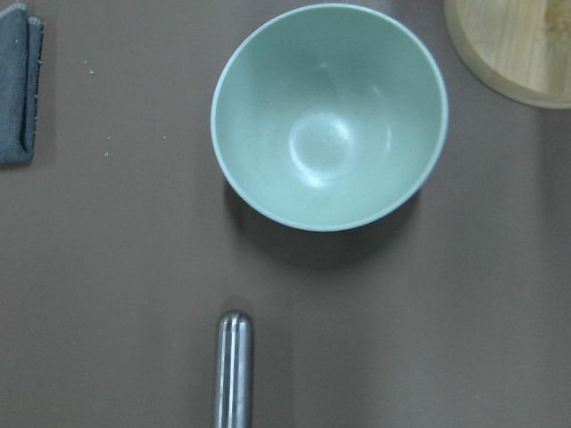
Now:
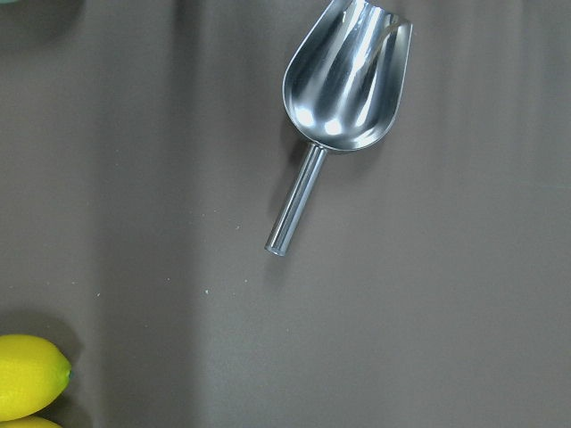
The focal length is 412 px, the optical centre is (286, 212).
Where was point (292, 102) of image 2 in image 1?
out of view
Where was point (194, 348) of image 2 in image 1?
out of view
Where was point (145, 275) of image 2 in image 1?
out of view
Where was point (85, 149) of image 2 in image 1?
[434, 398]
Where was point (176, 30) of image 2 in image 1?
[546, 226]
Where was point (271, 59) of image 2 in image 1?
out of view
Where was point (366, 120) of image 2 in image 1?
out of view
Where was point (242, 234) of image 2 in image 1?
out of view
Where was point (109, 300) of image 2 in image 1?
out of view
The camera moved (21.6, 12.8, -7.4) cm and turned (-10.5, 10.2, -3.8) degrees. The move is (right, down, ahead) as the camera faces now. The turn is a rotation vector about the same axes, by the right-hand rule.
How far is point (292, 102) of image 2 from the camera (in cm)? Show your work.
Match in image 1: out of view, so can't triangulate
Depth: about 33.7 cm
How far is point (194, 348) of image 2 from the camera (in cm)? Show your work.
Match in image 1: out of view, so can't triangulate
Depth: about 38.0 cm
